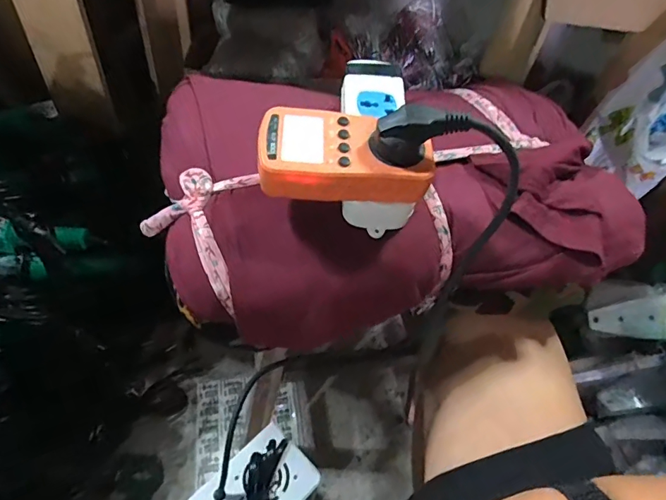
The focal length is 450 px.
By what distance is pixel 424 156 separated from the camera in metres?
0.338

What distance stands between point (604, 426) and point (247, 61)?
1140mm

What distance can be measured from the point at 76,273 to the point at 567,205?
2.212 ft

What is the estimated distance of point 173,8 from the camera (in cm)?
122.0

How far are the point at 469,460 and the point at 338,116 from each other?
32.0 cm

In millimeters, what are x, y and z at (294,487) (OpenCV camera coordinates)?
(-46, 286, 544)

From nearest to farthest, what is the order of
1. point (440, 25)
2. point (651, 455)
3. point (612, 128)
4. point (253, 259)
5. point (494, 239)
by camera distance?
point (253, 259) → point (494, 239) → point (651, 455) → point (612, 128) → point (440, 25)

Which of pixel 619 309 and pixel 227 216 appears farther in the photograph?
pixel 619 309

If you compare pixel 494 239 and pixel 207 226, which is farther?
pixel 494 239

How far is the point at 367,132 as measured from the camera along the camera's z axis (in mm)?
340

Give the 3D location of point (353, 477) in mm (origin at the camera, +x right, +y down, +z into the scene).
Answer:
(33, 374, 744)

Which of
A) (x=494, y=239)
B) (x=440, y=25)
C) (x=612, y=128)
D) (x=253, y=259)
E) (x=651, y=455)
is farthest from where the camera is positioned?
(x=440, y=25)

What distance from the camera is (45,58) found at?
28.28 inches

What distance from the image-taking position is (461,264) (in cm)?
39.9

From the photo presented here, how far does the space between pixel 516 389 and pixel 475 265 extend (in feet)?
0.386

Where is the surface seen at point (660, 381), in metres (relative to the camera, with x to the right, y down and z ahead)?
(0.486, 0.194, 0.670)

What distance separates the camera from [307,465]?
0.562 m

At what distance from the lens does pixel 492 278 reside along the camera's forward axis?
15.95 inches

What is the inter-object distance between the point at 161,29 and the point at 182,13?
79mm

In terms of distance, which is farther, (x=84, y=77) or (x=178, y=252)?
(x=84, y=77)

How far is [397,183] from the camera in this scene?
0.325 m

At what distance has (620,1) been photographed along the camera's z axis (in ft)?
2.151

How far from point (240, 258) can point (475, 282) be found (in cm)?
21.2
